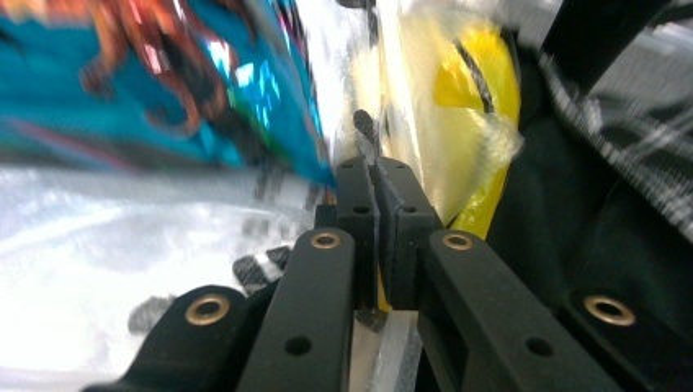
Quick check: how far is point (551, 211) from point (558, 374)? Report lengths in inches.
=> 6.1
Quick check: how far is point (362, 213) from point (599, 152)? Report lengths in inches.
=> 6.4
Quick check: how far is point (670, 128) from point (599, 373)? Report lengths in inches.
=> 7.4
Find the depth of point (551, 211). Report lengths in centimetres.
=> 18.0
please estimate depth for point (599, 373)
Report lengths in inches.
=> 1.8
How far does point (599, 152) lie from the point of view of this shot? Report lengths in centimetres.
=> 18.3
